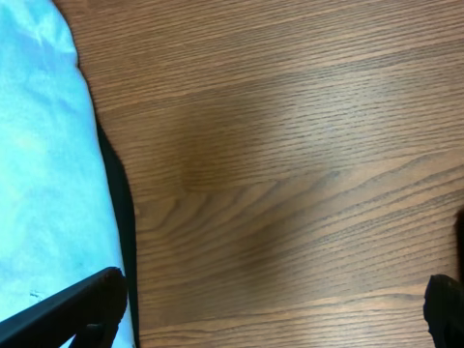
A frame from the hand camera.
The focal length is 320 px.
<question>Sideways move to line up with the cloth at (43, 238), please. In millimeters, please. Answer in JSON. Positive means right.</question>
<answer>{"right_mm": -208}</answer>
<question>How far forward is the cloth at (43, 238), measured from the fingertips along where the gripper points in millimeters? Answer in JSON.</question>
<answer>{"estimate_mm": 151}</answer>
